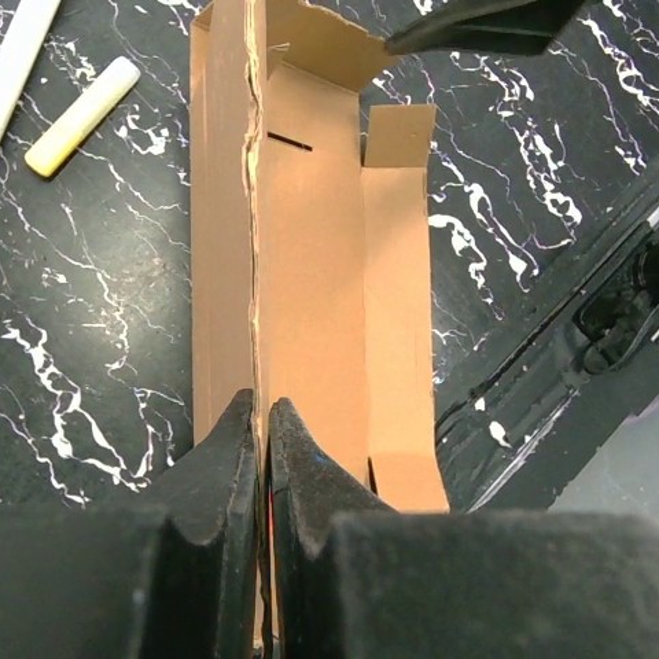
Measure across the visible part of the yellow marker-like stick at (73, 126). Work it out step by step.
Physical size ≈ 11.9 cm
Endpoints: (33, 169), (132, 63)
Size in pixels = √((132 - 33)² + (169 - 63)²) = 145 px
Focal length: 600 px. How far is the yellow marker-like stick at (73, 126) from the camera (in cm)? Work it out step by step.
Depth = focal length · physical size / size in pixels = 600 · 11.9 / 145 = 49.2 cm
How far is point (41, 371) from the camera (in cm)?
46.5
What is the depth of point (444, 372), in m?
0.532
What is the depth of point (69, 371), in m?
0.469
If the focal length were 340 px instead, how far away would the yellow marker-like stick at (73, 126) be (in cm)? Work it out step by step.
Depth = focal length · physical size / size in pixels = 340 · 11.9 / 145 = 27.9 cm
